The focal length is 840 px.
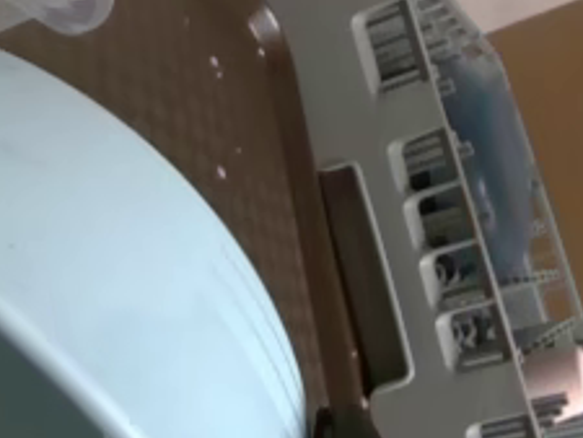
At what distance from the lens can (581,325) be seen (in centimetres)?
98.9

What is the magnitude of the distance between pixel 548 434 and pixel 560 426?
0.081 feet

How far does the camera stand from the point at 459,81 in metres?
0.717

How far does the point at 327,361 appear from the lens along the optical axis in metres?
0.512

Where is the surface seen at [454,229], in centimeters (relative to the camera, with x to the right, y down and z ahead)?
(10.7, 0.6, 55.4)

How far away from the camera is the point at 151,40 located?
425mm

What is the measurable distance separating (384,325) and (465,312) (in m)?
0.053

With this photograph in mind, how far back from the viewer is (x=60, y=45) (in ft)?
1.144

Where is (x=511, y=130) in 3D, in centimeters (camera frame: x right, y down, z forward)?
(20.4, -8.2, 77.3)

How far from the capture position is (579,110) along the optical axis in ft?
3.688

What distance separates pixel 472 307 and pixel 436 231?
0.176ft

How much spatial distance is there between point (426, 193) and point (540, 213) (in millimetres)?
474

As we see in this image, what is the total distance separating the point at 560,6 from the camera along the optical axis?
114.7 centimetres

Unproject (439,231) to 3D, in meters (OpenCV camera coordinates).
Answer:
(0.098, 0.008, 0.559)

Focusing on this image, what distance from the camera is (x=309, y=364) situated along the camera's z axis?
1.593 feet

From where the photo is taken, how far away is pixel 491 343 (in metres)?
0.541

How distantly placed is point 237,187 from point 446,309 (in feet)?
0.573
